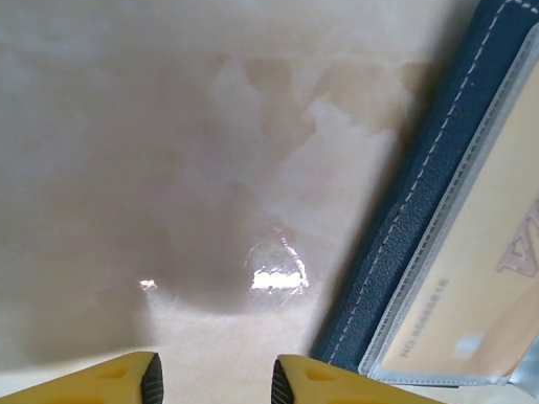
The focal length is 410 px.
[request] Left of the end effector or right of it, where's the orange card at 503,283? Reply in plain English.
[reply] For alignment with the orange card at 503,283, the direction of travel is right.
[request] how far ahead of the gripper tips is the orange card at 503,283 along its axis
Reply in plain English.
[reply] In the gripper's forward direction, the gap from the tips to the orange card at 503,283 measures 24 millimeters.
